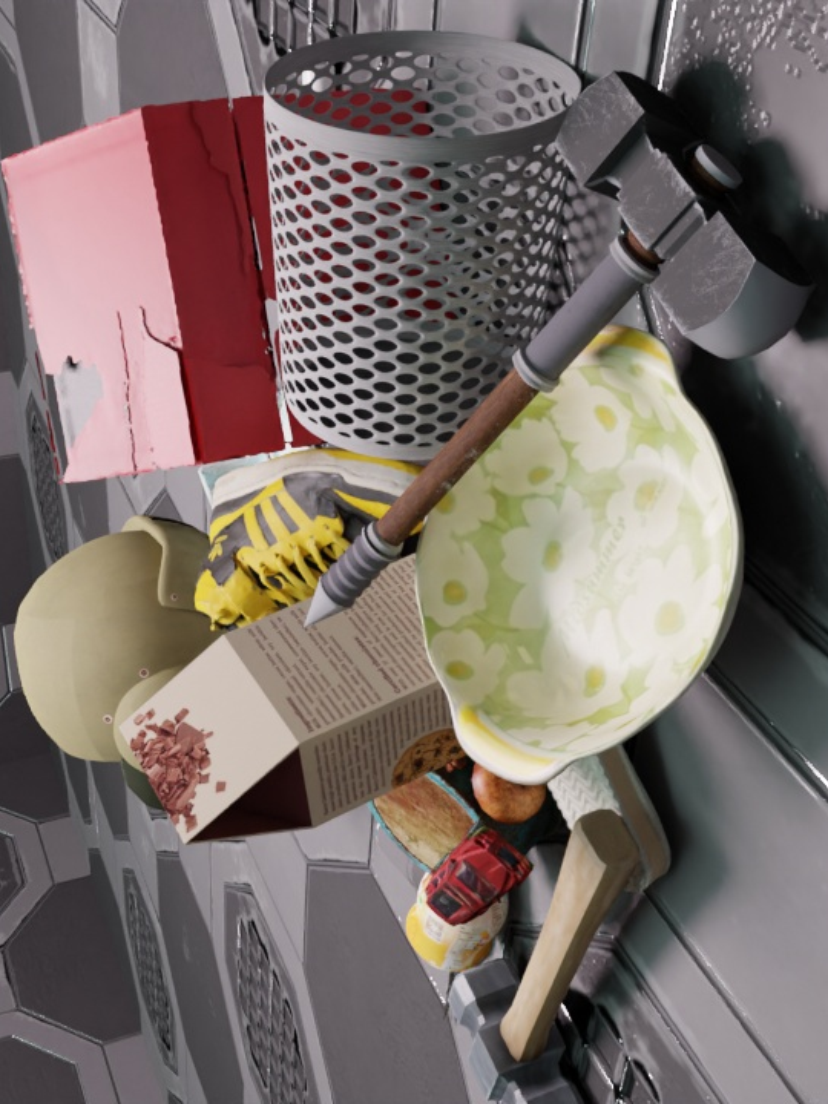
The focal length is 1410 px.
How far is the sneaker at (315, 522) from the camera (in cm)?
92.6
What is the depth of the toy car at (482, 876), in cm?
83.2
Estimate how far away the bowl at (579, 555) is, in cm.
67.5
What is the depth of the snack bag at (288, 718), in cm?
77.7
